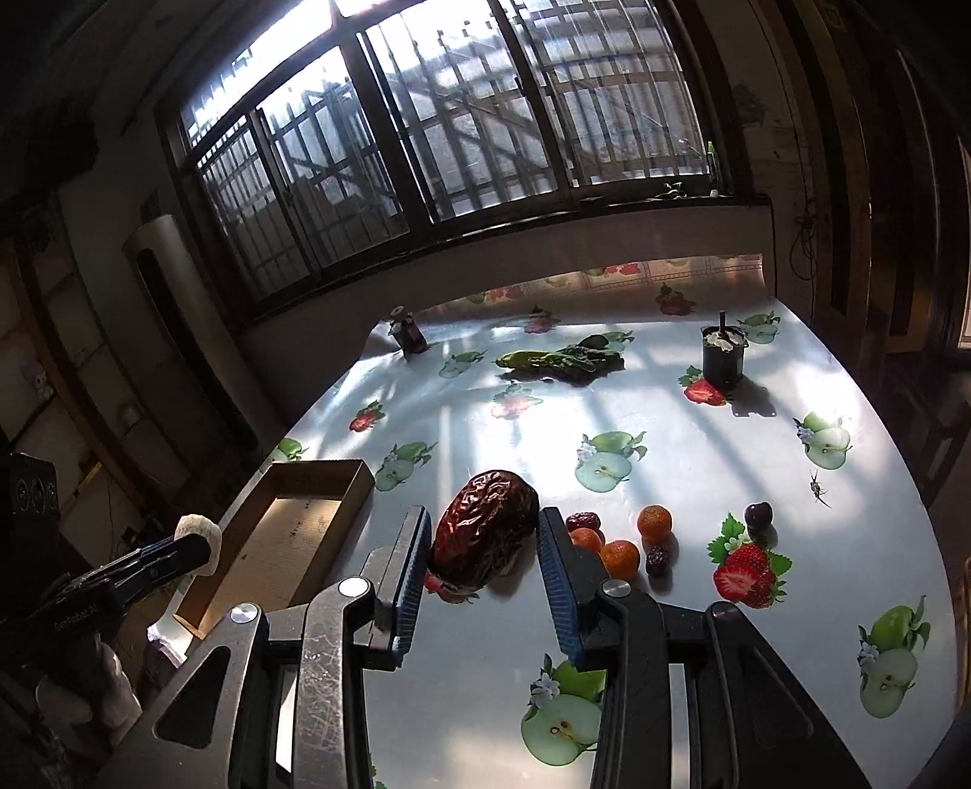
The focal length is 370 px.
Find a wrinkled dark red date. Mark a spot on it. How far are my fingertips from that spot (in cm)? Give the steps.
Where the fingertips would meet: pixel (483, 521), depth ~ 12.9 cm
Wrinkled dark red date: pixel (493, 513), depth ~ 11.1 cm
Forward = object depth - fingertip depth = 11.1 - 12.9 = -1.8 cm
Right of the fingertips ~ 0.3 cm
Down from the fingertips ~ -0.8 cm
Straight-line distance = sqrt(forward**2 + right**2 + down**2) = sqrt((-1.8)**2 + 0.3**2 + (-0.8)**2) = 2.0 cm
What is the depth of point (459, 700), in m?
0.23
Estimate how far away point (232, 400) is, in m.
1.75
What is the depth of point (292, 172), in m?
1.37
